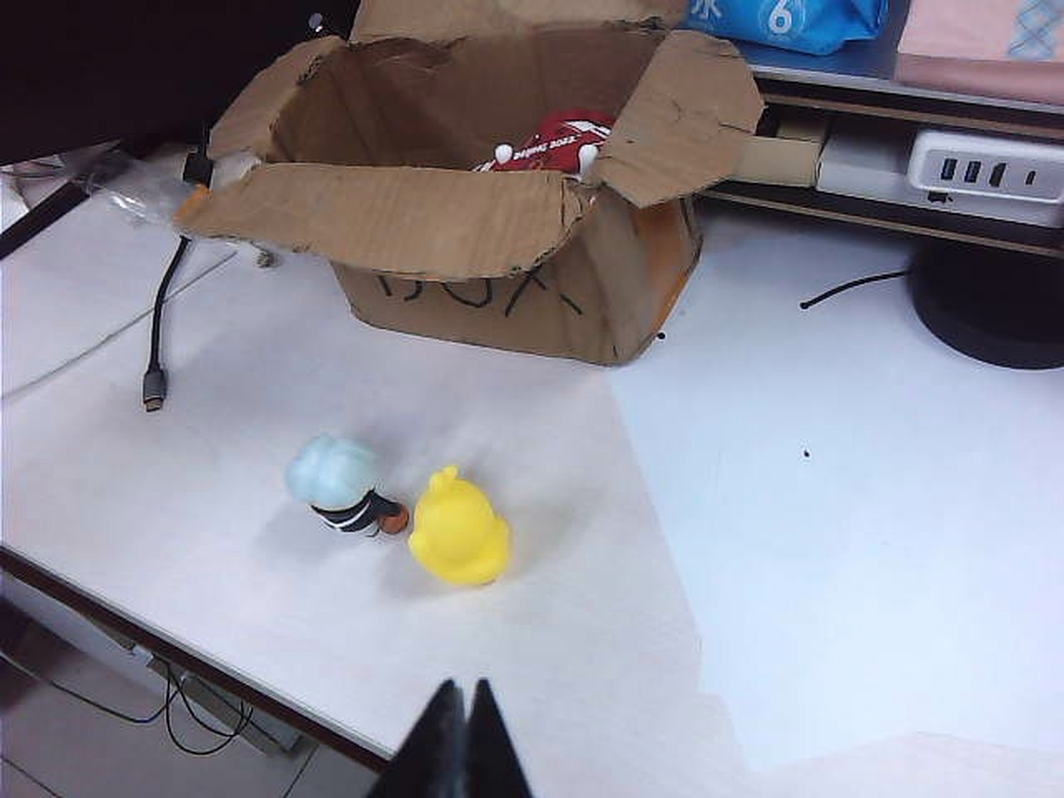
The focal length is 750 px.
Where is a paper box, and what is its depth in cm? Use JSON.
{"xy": [371, 128], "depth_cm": 46.8}
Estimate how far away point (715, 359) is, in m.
0.43
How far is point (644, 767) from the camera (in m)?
0.30
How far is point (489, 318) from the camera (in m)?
0.44
